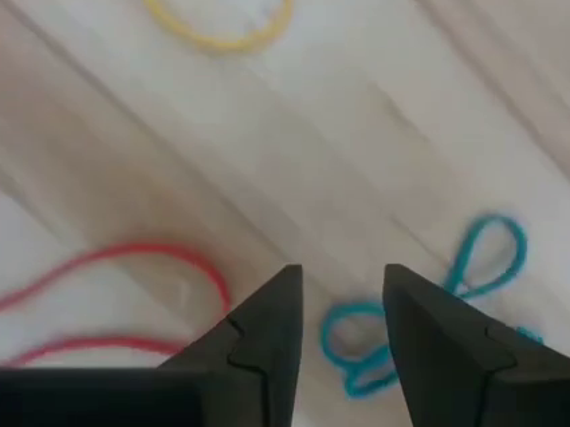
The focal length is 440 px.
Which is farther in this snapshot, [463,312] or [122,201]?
[122,201]

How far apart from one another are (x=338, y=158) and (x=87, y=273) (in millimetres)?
81

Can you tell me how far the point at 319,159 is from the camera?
128 mm

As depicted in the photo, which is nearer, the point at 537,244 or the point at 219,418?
the point at 219,418

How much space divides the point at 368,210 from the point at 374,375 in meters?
0.054

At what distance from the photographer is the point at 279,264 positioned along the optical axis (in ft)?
0.434

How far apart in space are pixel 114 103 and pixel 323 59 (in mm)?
60

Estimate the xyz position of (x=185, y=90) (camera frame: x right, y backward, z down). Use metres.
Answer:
(-0.028, -0.123, -0.035)

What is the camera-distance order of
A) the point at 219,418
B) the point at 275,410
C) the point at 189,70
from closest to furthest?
the point at 219,418 < the point at 275,410 < the point at 189,70

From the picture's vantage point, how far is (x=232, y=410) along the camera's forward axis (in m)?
0.043

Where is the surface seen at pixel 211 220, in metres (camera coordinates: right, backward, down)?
(-0.022, -0.129, 0.002)

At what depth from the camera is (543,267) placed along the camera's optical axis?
0.137 meters

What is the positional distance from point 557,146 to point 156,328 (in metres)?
0.136

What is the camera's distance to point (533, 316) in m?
0.139

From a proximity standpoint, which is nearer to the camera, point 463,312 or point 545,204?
point 463,312

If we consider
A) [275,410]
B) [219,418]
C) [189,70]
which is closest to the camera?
[219,418]

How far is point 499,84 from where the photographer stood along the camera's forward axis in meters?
0.127

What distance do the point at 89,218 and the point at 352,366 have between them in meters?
0.092

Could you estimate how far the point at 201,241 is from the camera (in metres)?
0.130

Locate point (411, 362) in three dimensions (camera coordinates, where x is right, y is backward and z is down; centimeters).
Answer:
(2.5, -8.6, 3.0)

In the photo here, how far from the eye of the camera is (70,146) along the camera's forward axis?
4.89 inches

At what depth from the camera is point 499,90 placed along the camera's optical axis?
12.7 centimetres

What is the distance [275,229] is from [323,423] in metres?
0.066
